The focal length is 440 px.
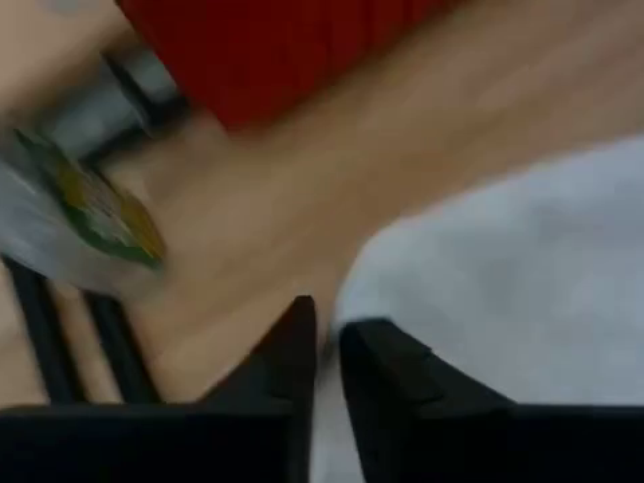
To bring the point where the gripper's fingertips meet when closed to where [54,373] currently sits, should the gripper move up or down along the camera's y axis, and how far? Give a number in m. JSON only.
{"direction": "down", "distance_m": 0.079}

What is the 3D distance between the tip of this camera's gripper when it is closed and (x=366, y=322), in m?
0.021

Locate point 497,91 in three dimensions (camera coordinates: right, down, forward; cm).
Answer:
(13.6, -11.7, 34.7)

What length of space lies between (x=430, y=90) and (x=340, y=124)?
0.251 ft

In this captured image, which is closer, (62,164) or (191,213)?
(62,164)

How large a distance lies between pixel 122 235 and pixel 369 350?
26.3 cm

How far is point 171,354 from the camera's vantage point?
0.325 meters

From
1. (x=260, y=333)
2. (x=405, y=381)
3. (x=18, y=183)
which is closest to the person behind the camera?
(x=405, y=381)

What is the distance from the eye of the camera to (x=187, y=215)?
0.357m

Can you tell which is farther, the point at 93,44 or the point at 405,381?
the point at 93,44

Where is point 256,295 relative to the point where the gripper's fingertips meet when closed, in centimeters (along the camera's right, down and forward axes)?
(-5.4, 2.1, 21.9)

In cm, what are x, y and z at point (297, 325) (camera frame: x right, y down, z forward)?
(-0.5, 1.7, 8.8)

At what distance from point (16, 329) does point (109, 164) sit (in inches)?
6.29

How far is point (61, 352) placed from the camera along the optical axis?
0.321 metres

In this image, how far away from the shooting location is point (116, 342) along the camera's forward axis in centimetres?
32.0

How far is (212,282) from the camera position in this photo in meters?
0.337

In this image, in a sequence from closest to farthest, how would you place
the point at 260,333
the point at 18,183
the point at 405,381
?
the point at 405,381, the point at 18,183, the point at 260,333

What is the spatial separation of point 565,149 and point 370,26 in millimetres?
168

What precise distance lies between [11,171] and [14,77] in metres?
0.265

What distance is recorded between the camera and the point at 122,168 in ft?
1.249

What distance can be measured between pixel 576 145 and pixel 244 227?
0.834 feet

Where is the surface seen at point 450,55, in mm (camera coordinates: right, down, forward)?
(104, -152, 362)

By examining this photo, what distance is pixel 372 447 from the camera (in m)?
0.078

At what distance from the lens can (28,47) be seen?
413 millimetres

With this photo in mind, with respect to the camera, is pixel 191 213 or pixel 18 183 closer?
pixel 18 183

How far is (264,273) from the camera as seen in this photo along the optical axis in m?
0.333

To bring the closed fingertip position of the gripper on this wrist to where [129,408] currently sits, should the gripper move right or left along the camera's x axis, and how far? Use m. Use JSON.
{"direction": "left", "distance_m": 0.020}
